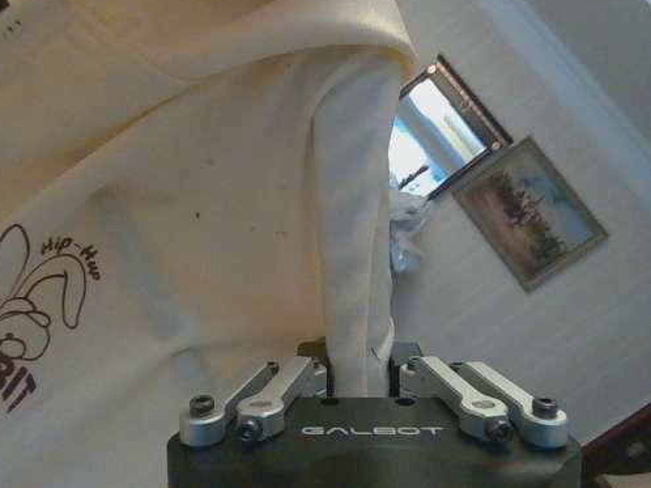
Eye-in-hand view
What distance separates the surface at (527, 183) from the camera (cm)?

326

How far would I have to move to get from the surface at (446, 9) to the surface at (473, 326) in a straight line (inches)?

83

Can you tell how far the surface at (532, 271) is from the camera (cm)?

327

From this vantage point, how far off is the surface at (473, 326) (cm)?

333

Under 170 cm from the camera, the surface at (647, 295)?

no

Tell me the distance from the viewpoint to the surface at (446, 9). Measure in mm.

3372

